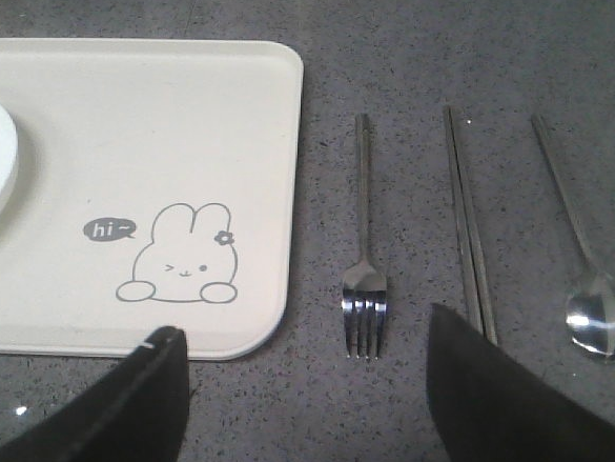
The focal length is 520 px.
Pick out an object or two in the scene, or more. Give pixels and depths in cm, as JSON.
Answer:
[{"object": "spoon", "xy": [599, 315], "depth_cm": 27.7}, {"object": "long straight knife", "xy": [467, 232], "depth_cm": 31.0}, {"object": "fork", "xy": [363, 263], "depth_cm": 29.9}]

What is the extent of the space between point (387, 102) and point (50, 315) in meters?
0.261

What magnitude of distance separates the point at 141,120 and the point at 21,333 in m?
0.167

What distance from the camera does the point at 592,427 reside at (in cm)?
7.3

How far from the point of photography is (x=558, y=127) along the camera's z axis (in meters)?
0.361

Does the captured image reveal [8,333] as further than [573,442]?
Yes

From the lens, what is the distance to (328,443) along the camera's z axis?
24.4 cm

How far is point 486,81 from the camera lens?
0.391m

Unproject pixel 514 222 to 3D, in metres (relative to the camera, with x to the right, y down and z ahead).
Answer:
(0.124, -0.005, 0.314)

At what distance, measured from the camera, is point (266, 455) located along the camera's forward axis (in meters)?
0.241

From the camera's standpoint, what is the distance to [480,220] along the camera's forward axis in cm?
31.6

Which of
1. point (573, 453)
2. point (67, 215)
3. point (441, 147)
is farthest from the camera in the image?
point (441, 147)

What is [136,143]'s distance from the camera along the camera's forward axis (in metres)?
0.357

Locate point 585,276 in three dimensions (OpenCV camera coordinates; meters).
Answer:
(0.154, 0.025, 0.292)

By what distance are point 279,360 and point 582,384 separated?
14.9 centimetres

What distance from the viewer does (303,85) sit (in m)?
0.393

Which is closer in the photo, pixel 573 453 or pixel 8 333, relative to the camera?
pixel 573 453

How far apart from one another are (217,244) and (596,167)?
0.247m
